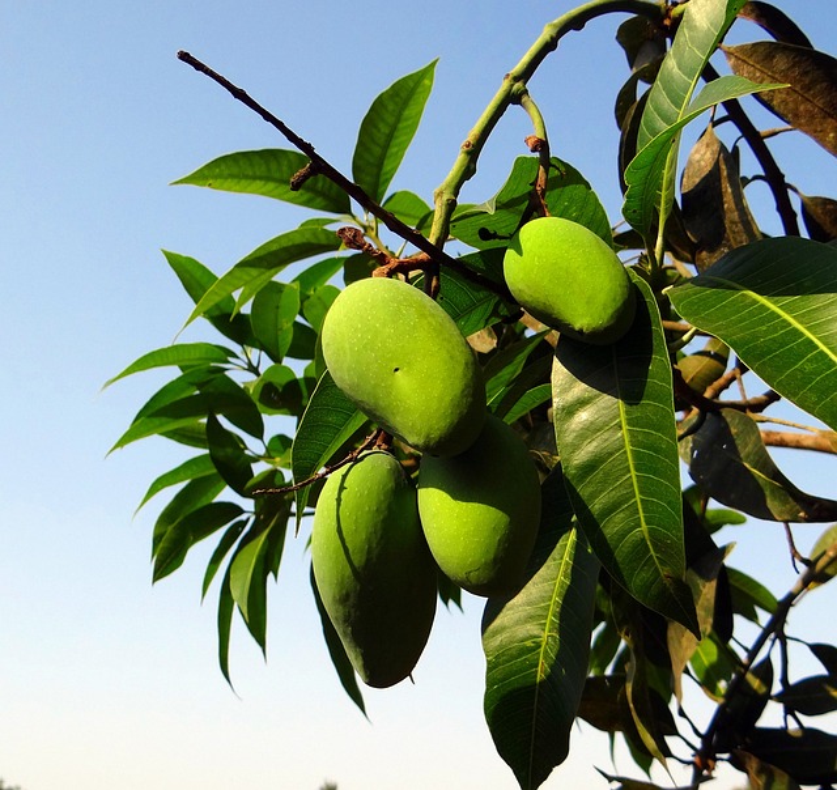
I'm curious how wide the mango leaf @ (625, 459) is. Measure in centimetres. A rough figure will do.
About 5 centimetres.
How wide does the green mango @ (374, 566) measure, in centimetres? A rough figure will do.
About 5 centimetres.
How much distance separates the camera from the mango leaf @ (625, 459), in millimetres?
About 670 millimetres.
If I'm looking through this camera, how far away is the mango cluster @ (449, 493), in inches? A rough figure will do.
About 24 inches.
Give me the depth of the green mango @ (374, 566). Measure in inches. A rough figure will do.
About 25 inches.
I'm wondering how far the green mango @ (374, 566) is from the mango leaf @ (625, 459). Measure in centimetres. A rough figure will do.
About 13 centimetres.
